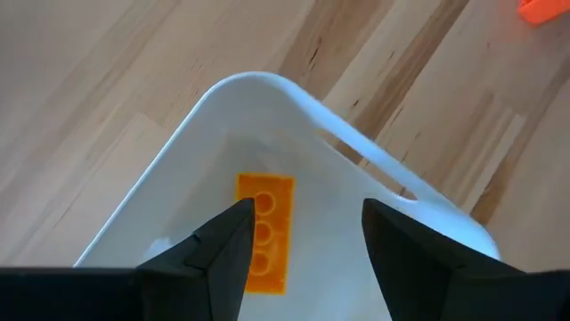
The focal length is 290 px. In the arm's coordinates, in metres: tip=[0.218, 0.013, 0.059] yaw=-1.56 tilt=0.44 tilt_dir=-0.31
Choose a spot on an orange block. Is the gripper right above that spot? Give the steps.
Orange block: at (268, 187)
Spot straight below the gripper: (294, 204)
Gap right in the picture ≈ -0.013 m
Gap up in the picture ≈ 0.009 m
Picture right, in the arm's axes = (cos(yaw), sin(yaw)) = (cos(-1.56), sin(-1.56)) = (0.011, -1.000)
Picture up, in the arm's axes = (-sin(yaw), cos(yaw)) = (1.000, 0.011)
Move = gap right · picture right + gap up · picture up = -0.013 · (0.011, -1.000) + 0.009 · (1.000, 0.011) = (0.009, 0.013) m
New position = tip + move = (0.218, 0.013) + (0.009, 0.013) = (0.227, 0.026) m
Distance to move = √(0.009² + 0.013²) = 0.016 m
Lined up (within 0.02 m)? 0.016 < 0.02, so yes
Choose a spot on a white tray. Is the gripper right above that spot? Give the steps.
White tray: at (248, 129)
Spot straight below the gripper: (294, 204)
Gap right in the picture ≈ -0.025 m
Gap up in the picture ≈ 0.046 m
Picture right, in the arm's axes = (cos(yaw), sin(yaw)) = (cos(-1.56), sin(-1.56)) = (0.011, -1.000)
Picture up, in the arm's axes = (-sin(yaw), cos(yaw)) = (1.000, 0.011)
Move = gap right · picture right + gap up · picture up = -0.025 · (0.011, -1.000) + 0.046 · (1.000, 0.011) = (0.046, 0.026) m
New position = tip + move = (0.218, 0.013) + (0.046, 0.026) = (0.264, 0.039) m
Distance to move = √(0.046² + 0.026²) = 0.053 m
Lined up (within 0.02 m)? 0.053 ≥ 0.02, so no
